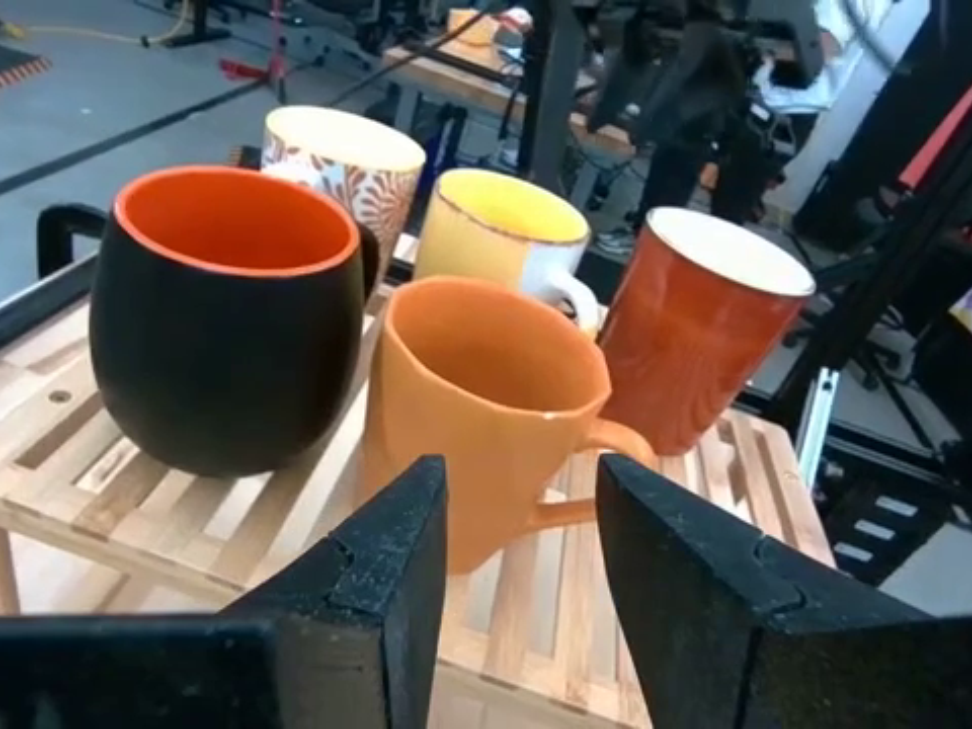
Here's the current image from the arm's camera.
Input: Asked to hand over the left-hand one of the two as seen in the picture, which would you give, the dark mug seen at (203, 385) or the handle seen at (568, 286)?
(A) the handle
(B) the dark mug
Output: B
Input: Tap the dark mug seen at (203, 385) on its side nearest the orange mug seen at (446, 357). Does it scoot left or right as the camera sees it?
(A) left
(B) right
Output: A
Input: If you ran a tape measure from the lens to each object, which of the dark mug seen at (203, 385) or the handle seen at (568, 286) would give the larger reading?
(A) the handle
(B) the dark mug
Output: A
